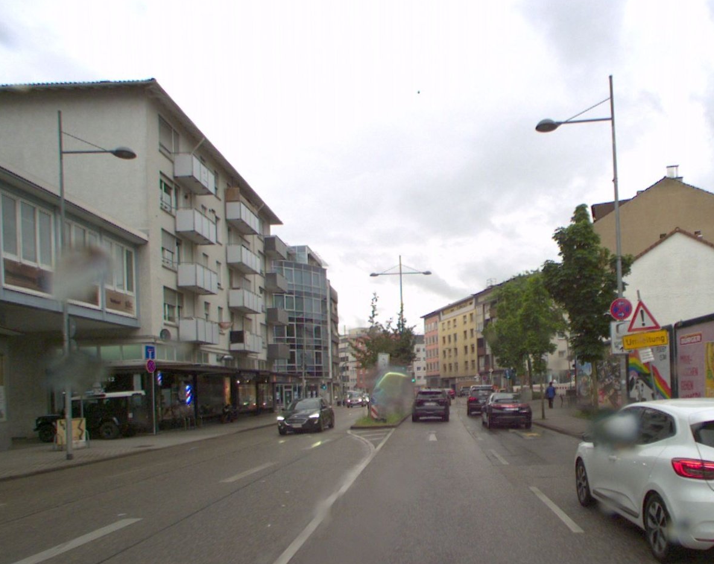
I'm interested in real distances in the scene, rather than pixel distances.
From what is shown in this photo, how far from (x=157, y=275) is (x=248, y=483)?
21.7m

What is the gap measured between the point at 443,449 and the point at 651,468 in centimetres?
989

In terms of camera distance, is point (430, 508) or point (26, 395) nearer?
point (430, 508)

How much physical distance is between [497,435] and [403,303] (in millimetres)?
22950

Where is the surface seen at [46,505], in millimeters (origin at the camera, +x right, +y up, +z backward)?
(-4706, -3385, -9071)

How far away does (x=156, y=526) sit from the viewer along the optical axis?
6.59m

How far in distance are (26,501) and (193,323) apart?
72.2ft

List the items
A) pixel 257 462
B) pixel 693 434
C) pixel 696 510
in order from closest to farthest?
pixel 696 510, pixel 693 434, pixel 257 462

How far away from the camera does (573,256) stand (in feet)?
56.7

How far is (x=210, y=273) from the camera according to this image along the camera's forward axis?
3375cm

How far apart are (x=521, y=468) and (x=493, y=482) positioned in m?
1.95

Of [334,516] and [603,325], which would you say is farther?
[603,325]

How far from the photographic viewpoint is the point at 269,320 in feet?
157

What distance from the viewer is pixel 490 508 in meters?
6.88

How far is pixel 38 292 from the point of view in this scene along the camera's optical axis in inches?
866

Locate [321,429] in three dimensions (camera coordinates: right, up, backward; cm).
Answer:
(-143, -610, -2419)

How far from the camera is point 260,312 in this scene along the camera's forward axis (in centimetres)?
4277

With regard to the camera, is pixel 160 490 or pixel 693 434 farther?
pixel 160 490

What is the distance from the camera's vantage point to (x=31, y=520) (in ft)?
25.2

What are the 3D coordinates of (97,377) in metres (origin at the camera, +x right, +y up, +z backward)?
(-11.98, -4.57, -28.58)

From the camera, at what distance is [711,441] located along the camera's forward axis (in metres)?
4.28

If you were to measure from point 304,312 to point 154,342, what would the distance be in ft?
130

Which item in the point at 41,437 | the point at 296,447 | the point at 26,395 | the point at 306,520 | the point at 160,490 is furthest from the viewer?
the point at 26,395
